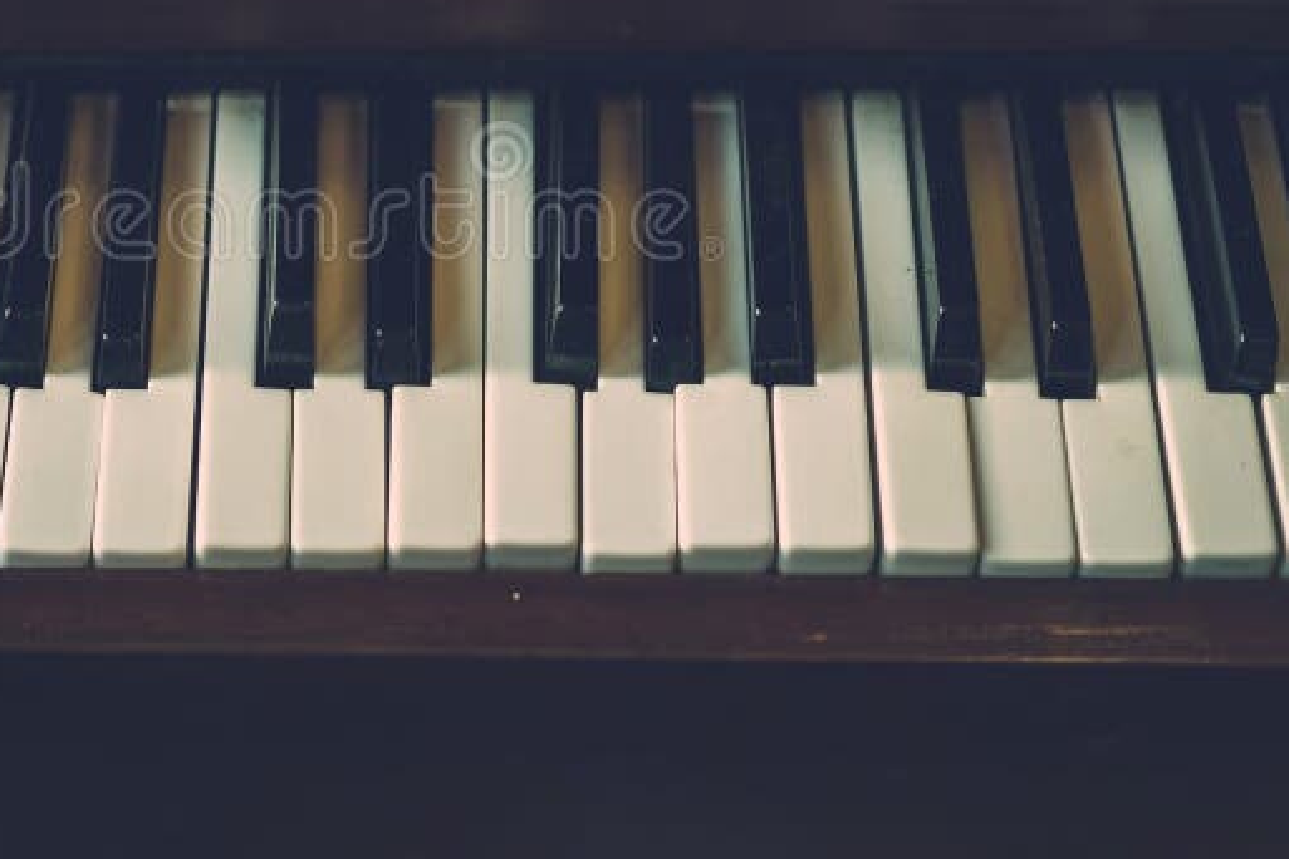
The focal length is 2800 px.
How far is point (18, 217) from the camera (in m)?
0.713
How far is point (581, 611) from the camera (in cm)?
68.9
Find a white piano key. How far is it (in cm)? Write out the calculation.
Location: (898, 367)
Edge pixels: (868, 91), (933, 573)
Size in the image = sqrt((933 - 868)^2 + (573 - 91)^2) = 486 px
True size: about 12.0 cm
Depth = focal length * true size / size in the image = 2800 * 12.0 / 486 = 69.1 cm
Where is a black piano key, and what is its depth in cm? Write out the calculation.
Location: (1222, 242)
Edge pixels: (1192, 91), (1247, 393)
Size in the image = sqrt((1247 - 1192)^2 + (393 - 91)^2) = 307 px
True size: about 7.7 cm
Depth = focal length * true size / size in the image = 2800 * 7.7 / 307 = 70.2 cm
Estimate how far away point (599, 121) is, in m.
0.725
